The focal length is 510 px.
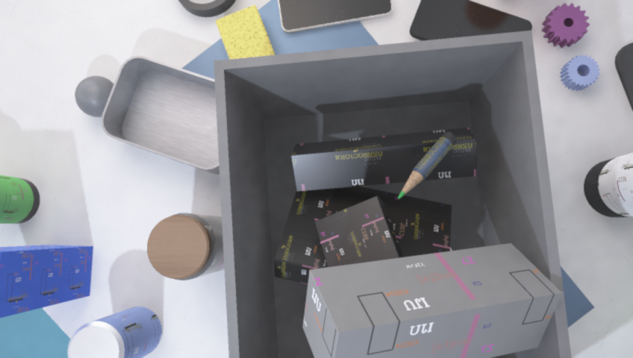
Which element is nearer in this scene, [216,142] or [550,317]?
[550,317]

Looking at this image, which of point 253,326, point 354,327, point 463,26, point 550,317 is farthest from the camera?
point 463,26

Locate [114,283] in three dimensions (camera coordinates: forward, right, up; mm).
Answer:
(696, -278, -143)

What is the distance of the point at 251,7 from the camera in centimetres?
68.2

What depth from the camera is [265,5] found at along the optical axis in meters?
0.721

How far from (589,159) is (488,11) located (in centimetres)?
24.0

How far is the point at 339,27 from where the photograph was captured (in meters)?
0.709

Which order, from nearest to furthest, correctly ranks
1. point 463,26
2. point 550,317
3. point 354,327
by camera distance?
point 354,327 < point 550,317 < point 463,26

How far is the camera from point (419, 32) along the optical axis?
0.692m

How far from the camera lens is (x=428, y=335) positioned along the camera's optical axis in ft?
1.322

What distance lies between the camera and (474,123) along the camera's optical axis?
0.664m

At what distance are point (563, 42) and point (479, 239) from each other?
0.938 feet

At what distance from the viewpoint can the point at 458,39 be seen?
472 mm

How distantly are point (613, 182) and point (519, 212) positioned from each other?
15.9cm

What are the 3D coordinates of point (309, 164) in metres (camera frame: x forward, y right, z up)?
(0.562, -0.008, 0.016)

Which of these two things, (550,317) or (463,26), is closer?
(550,317)

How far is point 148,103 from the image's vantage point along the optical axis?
71.5cm

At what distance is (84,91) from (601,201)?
2.217 ft

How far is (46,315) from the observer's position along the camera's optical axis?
1398 millimetres

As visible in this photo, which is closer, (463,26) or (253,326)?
(253,326)

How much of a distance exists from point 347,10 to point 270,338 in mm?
450

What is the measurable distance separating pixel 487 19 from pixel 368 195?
0.304 m

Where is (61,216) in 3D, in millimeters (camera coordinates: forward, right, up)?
(711, -359, -53)
